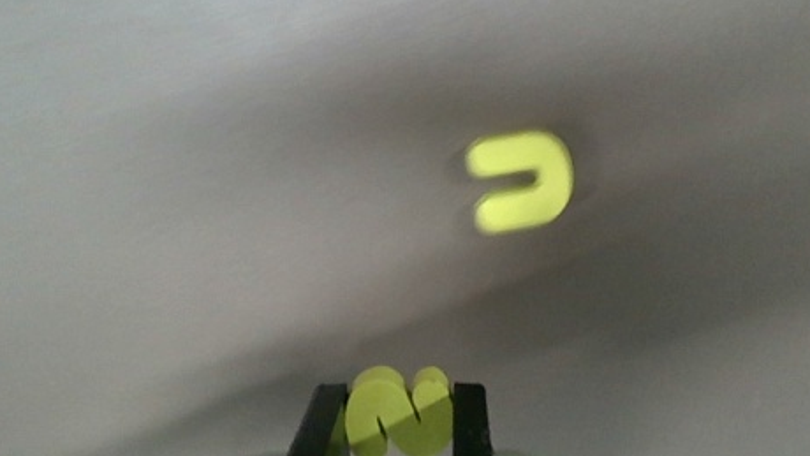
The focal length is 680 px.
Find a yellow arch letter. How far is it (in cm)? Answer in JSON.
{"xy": [555, 180], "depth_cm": 17.2}
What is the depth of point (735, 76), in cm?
17.5
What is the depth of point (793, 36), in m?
0.17
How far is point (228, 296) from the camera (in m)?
0.18
